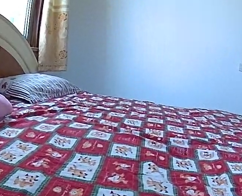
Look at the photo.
Q1. I need to know: is the striped pillow at (39, 86) over 5 feet from the camera? (Y/N)
A1. N

Q2. Depth to the red patterned bedspread at (153, 152), please.
A2. 2.2 feet

Q3. how far away is the spot at (162, 130) from the camera in this shot
A3. 3.1 feet

Q4. How much further from the camera does the spot at (111, 21) appear to be than the spot at (116, 142)?
A4. 5.6 feet

Q5. So how far away from us is the spot at (191, 21) in this picture?
A5. 7.6 feet

